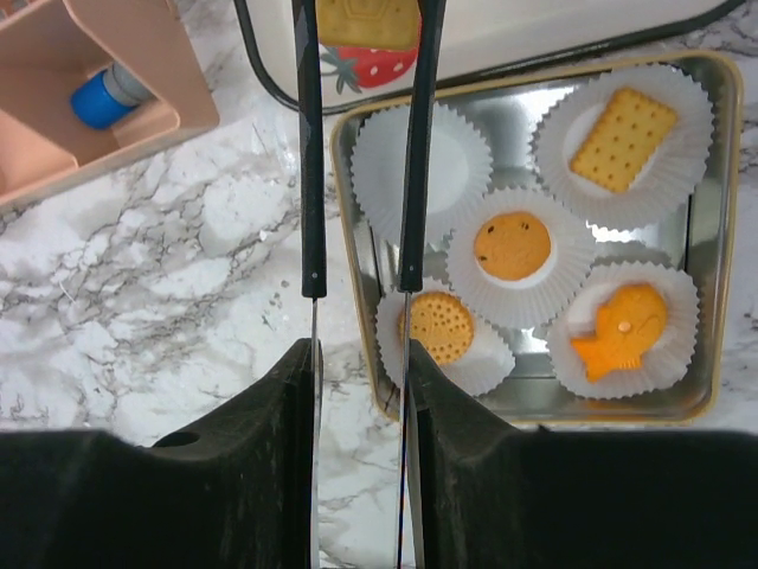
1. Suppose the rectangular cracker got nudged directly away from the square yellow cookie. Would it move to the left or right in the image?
right
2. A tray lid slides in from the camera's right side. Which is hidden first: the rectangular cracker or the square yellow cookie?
the rectangular cracker
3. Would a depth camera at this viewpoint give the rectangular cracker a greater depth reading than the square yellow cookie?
yes
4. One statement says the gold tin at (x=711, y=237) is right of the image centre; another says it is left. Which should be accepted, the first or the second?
the first
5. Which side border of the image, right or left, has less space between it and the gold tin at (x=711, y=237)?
right
